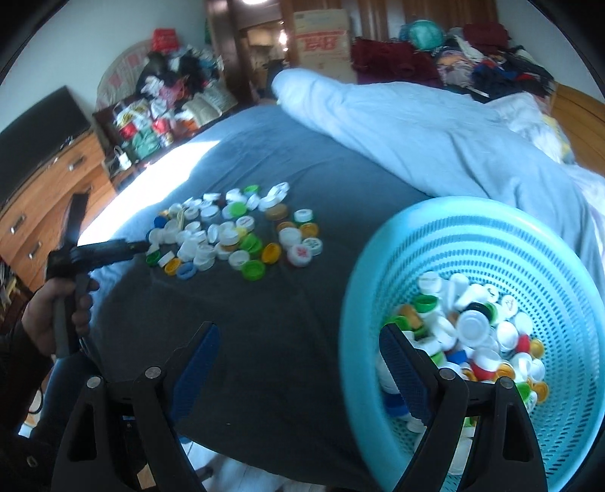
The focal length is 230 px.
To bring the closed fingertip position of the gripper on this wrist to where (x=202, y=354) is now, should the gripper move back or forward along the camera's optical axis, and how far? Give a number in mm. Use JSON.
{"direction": "back", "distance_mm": 43}

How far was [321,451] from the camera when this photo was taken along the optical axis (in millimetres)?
166

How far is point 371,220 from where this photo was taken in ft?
1.24

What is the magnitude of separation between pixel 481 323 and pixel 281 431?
0.24 meters

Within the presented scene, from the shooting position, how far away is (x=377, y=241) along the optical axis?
0.667 feet

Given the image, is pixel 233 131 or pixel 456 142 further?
pixel 233 131

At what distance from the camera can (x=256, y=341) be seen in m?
0.25

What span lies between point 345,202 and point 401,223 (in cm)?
21.6

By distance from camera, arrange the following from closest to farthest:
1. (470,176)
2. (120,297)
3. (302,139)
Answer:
(120,297) → (470,176) → (302,139)

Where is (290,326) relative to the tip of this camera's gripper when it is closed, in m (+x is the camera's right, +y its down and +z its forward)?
(-0.009, 0.038, 0.132)

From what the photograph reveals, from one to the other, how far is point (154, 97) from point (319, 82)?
1.28 m

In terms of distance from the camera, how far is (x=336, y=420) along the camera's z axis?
18.6 cm

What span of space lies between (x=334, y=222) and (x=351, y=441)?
0.32 m

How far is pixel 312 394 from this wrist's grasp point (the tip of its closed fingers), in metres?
0.12

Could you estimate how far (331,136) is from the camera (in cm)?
66.8

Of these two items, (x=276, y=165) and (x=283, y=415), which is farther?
(x=276, y=165)

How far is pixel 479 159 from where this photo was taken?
34.8 centimetres

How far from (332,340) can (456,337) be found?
0.451ft

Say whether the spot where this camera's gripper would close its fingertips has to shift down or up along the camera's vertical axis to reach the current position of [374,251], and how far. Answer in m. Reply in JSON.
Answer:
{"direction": "up", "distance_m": 0.045}

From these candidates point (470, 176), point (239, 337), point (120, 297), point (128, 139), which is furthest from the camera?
point (128, 139)

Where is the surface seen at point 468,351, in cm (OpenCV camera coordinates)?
(17.9, 9.4, 18.2)

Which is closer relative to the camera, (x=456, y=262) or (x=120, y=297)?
(x=456, y=262)

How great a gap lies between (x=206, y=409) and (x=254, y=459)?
75 mm

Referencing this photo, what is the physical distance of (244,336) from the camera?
0.26 m

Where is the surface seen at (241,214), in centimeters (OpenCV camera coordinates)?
(-10.0, -8.5, 40.3)

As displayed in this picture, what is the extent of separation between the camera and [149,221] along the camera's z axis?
0.45 m

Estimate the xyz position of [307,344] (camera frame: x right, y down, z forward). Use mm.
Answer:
(11, 91, 243)
